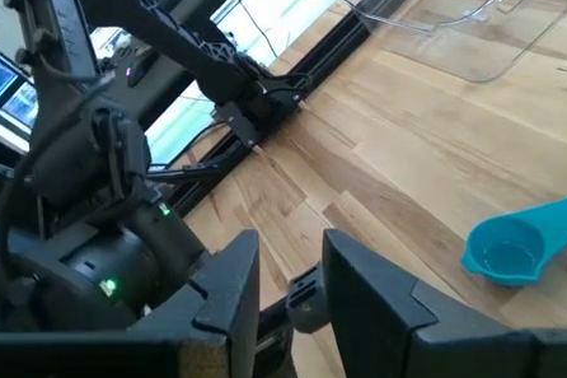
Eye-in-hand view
Q1. For this image, determine the depth of the light blue plastic scoop at (518, 239).
A) 23 centimetres
B) 9 centimetres
C) 14 centimetres
D) 37 centimetres
A1. D) 37 centimetres

Q2. What's the lateral misalignment of the light blue plastic scoop at (518, 239) relative to the jaws?
A) left: 22 centimetres
B) right: 22 centimetres
A2. B) right: 22 centimetres

